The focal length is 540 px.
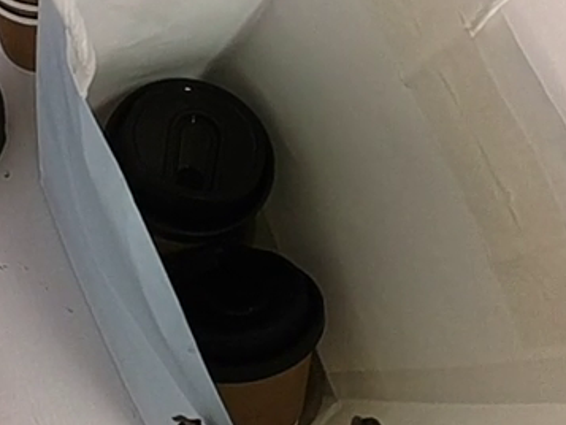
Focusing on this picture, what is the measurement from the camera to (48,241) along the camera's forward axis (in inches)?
13.02

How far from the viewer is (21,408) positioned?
0.976ft

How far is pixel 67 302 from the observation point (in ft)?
1.069

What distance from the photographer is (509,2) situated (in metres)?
0.594

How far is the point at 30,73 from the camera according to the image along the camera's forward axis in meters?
0.351

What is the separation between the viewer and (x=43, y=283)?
0.323 metres

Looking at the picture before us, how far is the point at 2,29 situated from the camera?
29.1 cm

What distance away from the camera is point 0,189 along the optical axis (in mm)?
325

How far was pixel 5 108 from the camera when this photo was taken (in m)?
0.338
